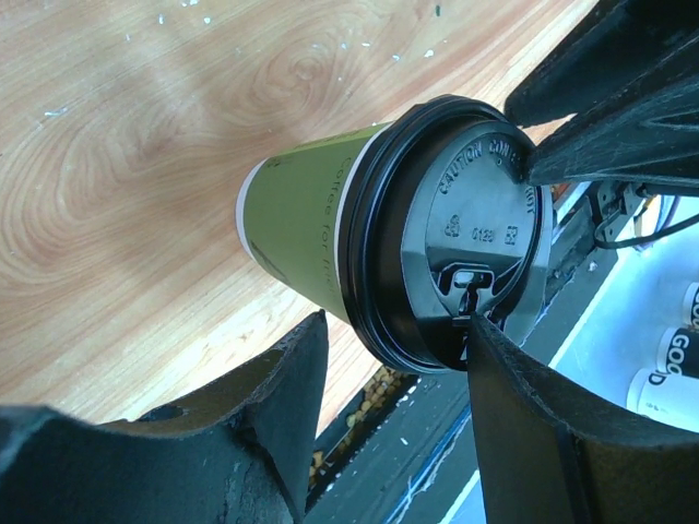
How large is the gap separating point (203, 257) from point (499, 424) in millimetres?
159

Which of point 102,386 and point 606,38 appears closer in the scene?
point 606,38

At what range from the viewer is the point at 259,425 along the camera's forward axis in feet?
0.242

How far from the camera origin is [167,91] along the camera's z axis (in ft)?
0.645

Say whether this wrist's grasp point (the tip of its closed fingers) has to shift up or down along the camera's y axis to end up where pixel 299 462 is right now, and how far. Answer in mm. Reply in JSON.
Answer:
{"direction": "down", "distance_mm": 25}

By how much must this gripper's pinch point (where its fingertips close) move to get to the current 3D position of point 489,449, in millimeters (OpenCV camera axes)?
(17, 24, -44)

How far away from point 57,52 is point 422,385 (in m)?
0.262

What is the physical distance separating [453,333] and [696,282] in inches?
26.94

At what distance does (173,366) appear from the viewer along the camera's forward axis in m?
0.216

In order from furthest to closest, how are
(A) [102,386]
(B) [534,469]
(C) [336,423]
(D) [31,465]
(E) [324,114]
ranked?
(C) [336,423], (E) [324,114], (A) [102,386], (B) [534,469], (D) [31,465]

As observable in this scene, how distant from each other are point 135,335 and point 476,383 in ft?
0.484

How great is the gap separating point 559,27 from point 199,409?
38.1 centimetres

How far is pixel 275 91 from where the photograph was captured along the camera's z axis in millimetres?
222

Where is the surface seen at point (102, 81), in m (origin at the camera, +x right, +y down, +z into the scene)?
(-0.090, -0.066, 0.183)

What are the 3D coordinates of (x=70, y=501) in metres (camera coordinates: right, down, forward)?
(-0.021, 0.018, 0.038)

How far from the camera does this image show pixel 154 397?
8.43 inches

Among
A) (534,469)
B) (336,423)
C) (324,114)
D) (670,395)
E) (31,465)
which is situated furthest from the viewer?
(670,395)

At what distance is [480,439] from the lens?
0.116 meters

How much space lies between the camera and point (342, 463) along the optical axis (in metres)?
0.292

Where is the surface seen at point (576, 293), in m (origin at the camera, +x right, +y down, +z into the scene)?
(0.210, 0.029, 0.418)

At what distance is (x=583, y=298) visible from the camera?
0.427 meters

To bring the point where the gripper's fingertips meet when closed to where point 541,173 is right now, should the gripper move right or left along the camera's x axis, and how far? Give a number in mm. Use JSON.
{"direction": "right", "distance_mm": 45}

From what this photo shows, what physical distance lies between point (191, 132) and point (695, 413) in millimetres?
576

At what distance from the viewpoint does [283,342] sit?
117 millimetres

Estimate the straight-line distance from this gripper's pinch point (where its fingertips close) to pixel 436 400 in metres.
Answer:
0.203

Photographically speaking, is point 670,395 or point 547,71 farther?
point 670,395

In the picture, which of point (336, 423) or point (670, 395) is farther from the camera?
point (670, 395)
